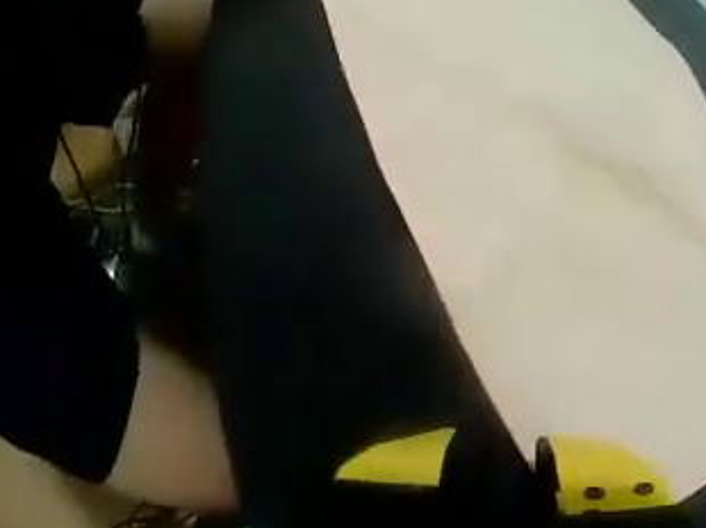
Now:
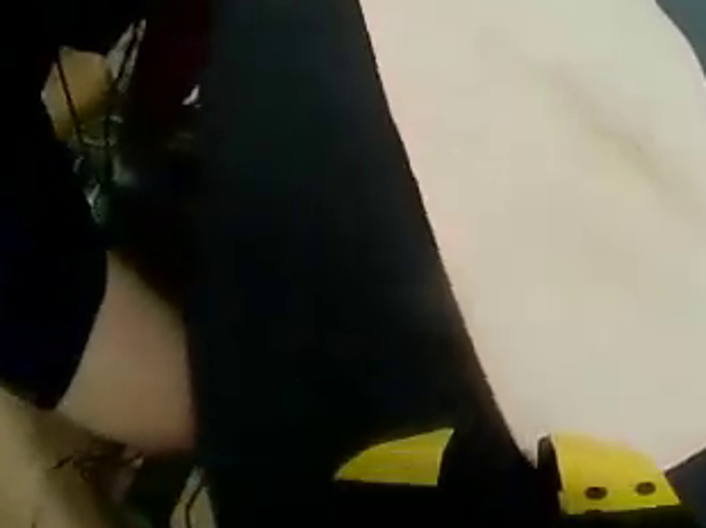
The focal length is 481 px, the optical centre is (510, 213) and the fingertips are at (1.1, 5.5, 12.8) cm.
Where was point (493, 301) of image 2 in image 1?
[490, 326]
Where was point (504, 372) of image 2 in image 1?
[505, 387]
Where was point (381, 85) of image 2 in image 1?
[365, 132]
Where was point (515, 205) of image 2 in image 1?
[513, 246]
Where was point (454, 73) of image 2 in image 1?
[441, 121]
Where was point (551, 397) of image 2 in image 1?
[556, 412]
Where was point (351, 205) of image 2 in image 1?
[349, 257]
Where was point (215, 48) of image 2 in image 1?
[207, 116]
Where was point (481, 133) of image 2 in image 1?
[472, 177]
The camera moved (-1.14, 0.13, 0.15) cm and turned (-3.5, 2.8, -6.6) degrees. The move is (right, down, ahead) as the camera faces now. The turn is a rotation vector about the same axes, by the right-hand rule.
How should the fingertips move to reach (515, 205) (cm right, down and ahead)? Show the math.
Same point in image 1: (513, 246)
Lens distortion: small
Corrected for the turn = (513, 246) rotated by (3.5, -2.8, 6.6) degrees = (487, 215)
Shift in x = 487 - 515 = -28 px
Pixels from centre = 487 - 510 = -23 px
Depth = (focal length · move right - pixels from centre · move ahead) / shift = (481 · (-1.14) - (-23) · 0.15) / (-28) = (-548.34 - (-3.45)) / (-28) = -544.89 / (-28) = 19.5 cm
Right of the camera = (x - centre x) · depth / focal length = (515 - 510) · 19.5 / 481 = 0.2 cm
Down from the camera = (y - centre y) · depth / focal length = (205 - 213) · 19.5 / 481 = -0.3 cm
Offset = (right, down, depth) - fingertips = (0.2, -0.3, 19.5) - (1.1, 5.5, 12.8) = (-0.9, -5.8, 6.7) cm
Would the fingertips close on that exact spot? no
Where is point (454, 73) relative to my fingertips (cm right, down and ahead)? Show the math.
Same point in image 1: (441, 121)
Lens distortion: small
Corrected for the turn = (441, 121) rotated by (3.5, -2.8, 6.6) degrees = (429, 80)
Shift in x = 429 - 454 = -25 px
Pixels from centre = 429 - 510 = -81 px
Depth = (focal length · move right - pixels from centre · move ahead) / shift = (481 · (-1.14) - (-81) · 0.15) / (-25) = (-548.34 - (-12.15)) / (-25) = -536.19 / (-25) = 21.4 cm
Right of the camera ≈ -2.6 cm
Down from the camera ≈ -6.4 cm
Offset = (right, down, depth) - fingertips = (-2.6, -6.4, 21.4) - (1.1, 5.5, 12.8) = (-3.7, -11.9, 8.6) cm
Would the fingertips close on that exact spot? no
